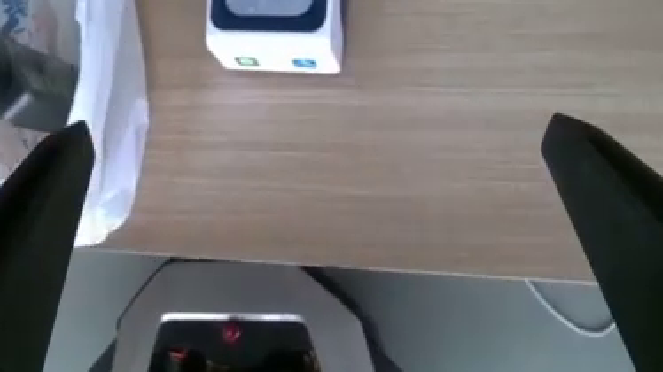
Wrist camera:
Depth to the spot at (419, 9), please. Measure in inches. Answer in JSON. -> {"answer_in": 17.5}
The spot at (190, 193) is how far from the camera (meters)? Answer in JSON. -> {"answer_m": 0.462}
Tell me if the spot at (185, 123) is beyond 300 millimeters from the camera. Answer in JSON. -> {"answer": true}
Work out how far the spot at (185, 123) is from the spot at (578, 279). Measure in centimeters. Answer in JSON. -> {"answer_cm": 31.5}
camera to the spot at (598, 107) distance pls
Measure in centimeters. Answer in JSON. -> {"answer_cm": 42.0}
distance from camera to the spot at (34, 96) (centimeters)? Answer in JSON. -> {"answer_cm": 38.8}
